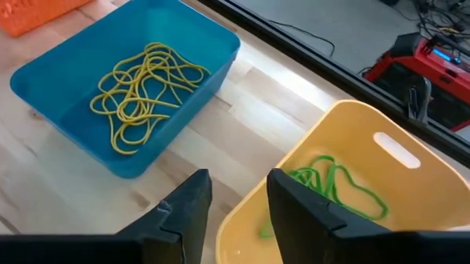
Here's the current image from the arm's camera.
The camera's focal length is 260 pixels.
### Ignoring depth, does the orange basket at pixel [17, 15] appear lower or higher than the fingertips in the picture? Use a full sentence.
In the picture, the orange basket at pixel [17, 15] appears higher than the fingertips.

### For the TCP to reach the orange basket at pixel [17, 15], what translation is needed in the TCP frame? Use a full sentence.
Relative to the gripper's fingertips, the orange basket at pixel [17, 15] is positioned 23.6 cm left, 8.5 cm up and 21.8 cm forward.

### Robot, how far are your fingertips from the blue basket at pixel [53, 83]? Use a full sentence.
The blue basket at pixel [53, 83] lies roughly 22.3 cm from the fingertips.

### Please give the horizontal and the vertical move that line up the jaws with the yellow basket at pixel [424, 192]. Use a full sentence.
Centering the claw on the yellow basket at pixel [424, 192] means moving it 17.9 cm right and 7.3 cm down.

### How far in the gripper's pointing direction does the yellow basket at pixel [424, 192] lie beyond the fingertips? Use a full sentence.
Along where the gripper points, the separation between its tips and the yellow basket at pixel [424, 192] is 10.5 cm.

